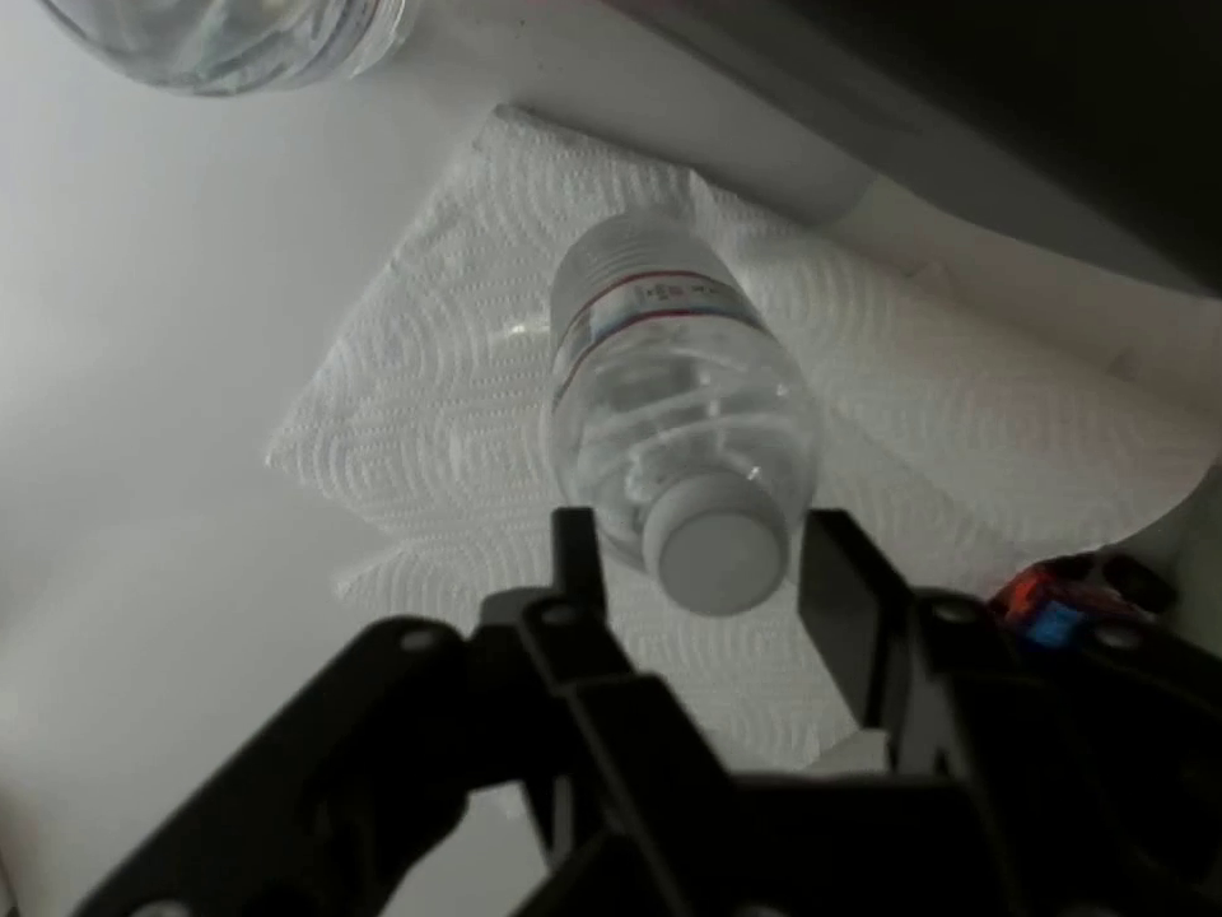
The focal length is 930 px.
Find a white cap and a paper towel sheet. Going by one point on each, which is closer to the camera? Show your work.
White cap: pixel (716, 526), depth ≈ 16.0 cm
Paper towel sheet: pixel (1004, 460), depth ≈ 34.9 cm
Comparison: 16.0 < 34.9
Closer to the camera: white cap
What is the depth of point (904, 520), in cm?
36.7
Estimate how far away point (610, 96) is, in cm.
32.2
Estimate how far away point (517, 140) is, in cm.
32.4
